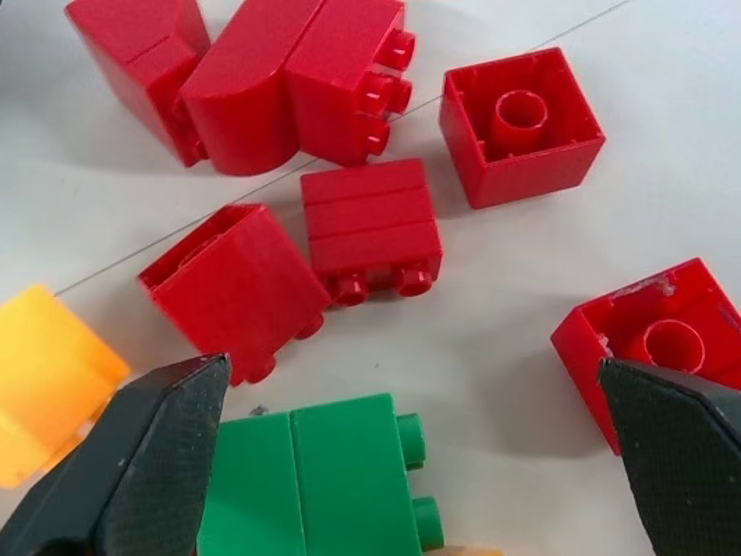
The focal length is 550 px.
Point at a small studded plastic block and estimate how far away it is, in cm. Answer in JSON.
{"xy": [523, 135], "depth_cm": 13.6}
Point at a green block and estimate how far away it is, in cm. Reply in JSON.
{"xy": [251, 542], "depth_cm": 10.1}
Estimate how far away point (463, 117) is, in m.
0.14
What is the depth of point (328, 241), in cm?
13.1
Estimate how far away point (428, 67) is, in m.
0.17
